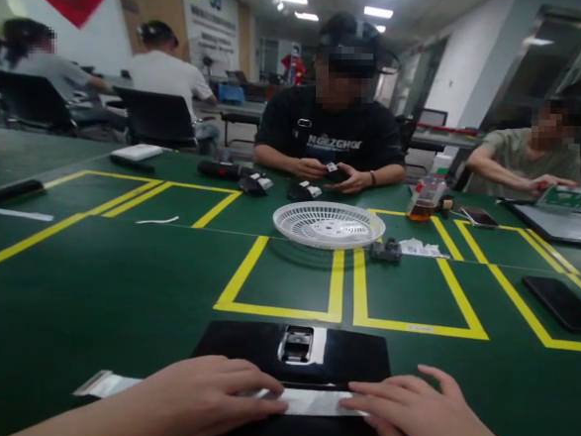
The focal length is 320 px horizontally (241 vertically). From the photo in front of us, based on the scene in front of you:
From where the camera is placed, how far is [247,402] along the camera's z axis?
9.31 inches

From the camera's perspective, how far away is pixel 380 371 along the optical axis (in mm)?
310

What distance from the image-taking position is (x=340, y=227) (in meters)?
0.652

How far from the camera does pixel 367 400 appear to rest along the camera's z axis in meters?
0.248

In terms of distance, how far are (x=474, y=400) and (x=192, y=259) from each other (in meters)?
0.512

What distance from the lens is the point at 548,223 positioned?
2.730 feet

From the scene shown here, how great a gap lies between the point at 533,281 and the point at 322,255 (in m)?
0.408

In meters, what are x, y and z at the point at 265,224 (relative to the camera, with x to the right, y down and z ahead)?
(-0.050, 0.023, 0.697)

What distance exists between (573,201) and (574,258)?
410 mm

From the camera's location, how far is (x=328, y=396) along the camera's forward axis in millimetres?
273

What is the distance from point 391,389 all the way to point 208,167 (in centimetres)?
88.1

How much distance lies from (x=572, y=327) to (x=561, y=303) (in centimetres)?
7.3

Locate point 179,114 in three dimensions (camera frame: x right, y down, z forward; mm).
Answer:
(-672, -836, 2361)

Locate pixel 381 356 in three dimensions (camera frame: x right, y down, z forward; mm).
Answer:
(108, 219, 336)

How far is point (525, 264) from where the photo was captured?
1.955 ft

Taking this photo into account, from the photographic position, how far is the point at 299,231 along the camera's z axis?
0.628 metres

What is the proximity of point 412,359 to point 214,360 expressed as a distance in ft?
0.752

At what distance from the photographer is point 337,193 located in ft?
2.992
